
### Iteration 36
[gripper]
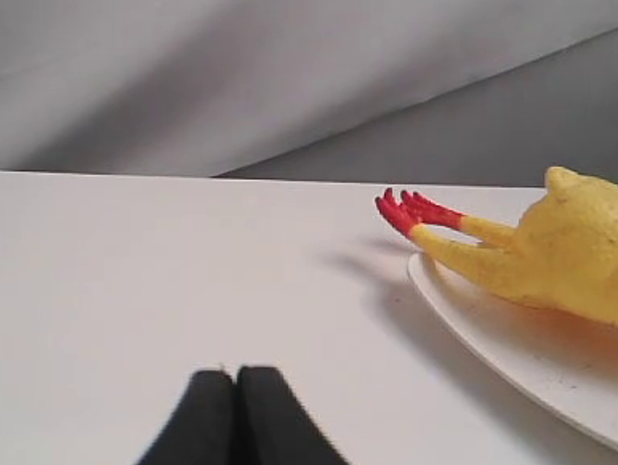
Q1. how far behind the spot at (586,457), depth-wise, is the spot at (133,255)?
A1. It's 14.8 cm deeper.

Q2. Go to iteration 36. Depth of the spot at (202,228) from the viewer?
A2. About 59.4 cm.


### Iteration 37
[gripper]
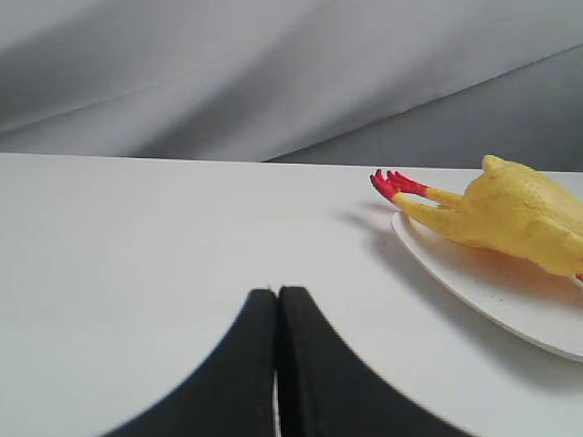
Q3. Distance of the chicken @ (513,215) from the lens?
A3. About 44.2 cm from the camera.

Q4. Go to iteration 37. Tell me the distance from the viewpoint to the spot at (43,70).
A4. Approximately 79.2 cm.

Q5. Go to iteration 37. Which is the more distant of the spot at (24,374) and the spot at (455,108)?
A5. The spot at (455,108) is the more distant one.

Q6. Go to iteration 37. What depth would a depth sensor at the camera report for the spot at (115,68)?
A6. Roughly 79.2 cm from the viewpoint.

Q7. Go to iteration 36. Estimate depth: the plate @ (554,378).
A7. Depth: 45.0 cm.

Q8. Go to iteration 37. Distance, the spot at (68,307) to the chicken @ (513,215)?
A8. 37.1 cm

